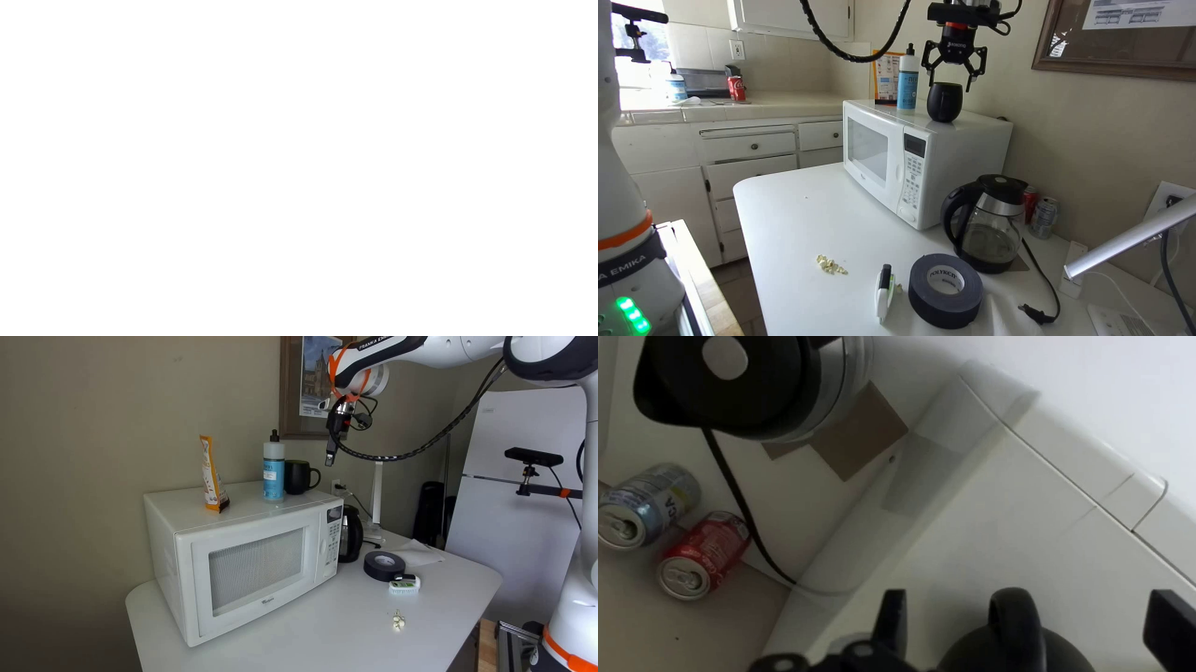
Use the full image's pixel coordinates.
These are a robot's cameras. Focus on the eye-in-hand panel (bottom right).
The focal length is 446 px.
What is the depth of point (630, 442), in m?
0.53
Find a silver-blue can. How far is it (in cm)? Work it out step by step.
Pixel: (648, 503)
Opposite edges: (630, 478), (660, 536)
Apparent size = sqrt((660 - 630)^2 + (536 - 478)^2) = 65 px
Physical size: about 6.8 cm
Distance = focal length * physical size / apparent size = 446 * 6.8 / 65 = 46.7 cm
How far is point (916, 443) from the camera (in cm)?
46.6
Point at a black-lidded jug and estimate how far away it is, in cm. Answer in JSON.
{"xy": [757, 387], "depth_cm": 29.9}
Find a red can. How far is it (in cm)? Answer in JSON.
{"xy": [709, 551], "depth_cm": 49.3}
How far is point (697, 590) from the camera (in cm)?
49.1
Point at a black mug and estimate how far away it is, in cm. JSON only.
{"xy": [1025, 664], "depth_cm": 20.8}
